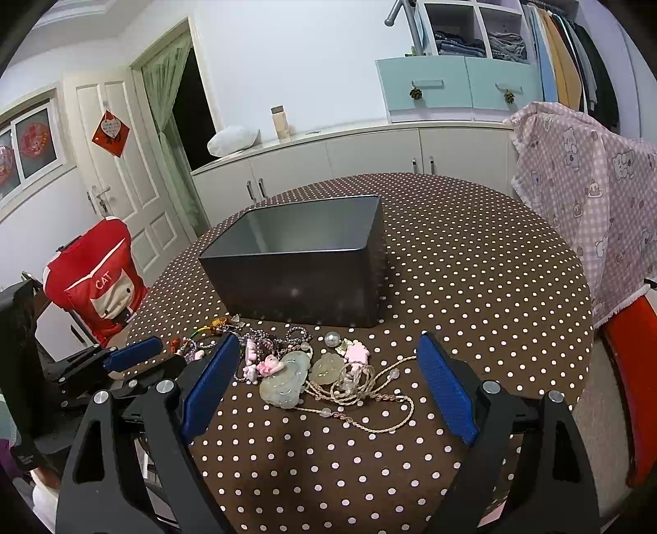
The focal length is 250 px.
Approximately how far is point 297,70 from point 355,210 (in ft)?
4.64

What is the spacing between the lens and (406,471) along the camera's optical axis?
0.10 metres

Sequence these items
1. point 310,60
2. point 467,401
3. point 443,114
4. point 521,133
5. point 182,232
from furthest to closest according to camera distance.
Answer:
point 182,232
point 310,60
point 443,114
point 521,133
point 467,401

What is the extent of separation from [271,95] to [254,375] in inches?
61.40

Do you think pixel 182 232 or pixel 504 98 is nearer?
pixel 504 98

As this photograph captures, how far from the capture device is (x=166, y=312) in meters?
0.26

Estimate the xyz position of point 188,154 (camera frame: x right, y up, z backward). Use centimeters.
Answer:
(-136.9, 112.4, -205.0)

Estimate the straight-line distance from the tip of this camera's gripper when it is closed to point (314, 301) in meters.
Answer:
0.06

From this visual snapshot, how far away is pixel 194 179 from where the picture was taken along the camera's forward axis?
1.17 meters

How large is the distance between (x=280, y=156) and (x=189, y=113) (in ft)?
5.07

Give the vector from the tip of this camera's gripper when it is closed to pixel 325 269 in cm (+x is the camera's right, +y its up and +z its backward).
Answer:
(-0.2, 3.6, -3.2)

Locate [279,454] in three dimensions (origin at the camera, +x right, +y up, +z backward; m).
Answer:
(-0.028, -0.107, -0.116)

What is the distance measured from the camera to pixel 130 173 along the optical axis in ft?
4.66

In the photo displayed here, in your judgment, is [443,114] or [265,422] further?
[443,114]

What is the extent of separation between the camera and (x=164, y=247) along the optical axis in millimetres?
1810

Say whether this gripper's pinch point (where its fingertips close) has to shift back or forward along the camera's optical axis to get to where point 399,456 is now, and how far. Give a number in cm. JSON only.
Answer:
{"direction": "back", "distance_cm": 2.6}

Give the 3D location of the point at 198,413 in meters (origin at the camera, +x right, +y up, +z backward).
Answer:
(-0.041, -0.046, -0.064)

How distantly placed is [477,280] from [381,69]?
3.227 ft

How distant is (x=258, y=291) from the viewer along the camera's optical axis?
193 millimetres

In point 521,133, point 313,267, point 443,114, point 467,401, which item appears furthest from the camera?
point 443,114

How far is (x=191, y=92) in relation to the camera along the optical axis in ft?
5.03

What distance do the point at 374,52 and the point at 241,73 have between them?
81.1cm

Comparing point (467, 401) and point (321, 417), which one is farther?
point (321, 417)

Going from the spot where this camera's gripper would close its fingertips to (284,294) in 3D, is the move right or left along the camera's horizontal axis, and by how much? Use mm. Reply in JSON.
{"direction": "left", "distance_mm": 33}

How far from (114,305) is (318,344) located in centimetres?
95.3

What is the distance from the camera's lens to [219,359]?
89 millimetres

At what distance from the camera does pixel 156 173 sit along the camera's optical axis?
172.7 cm
